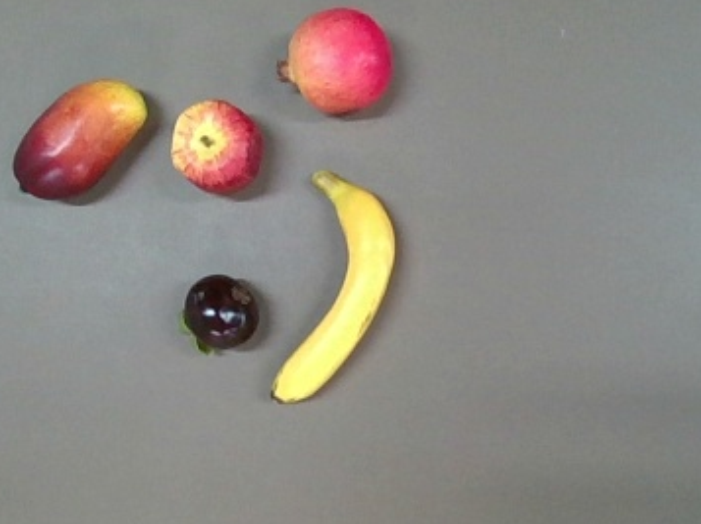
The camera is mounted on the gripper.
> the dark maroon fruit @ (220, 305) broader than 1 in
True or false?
true
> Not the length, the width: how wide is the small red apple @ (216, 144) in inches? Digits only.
2.7
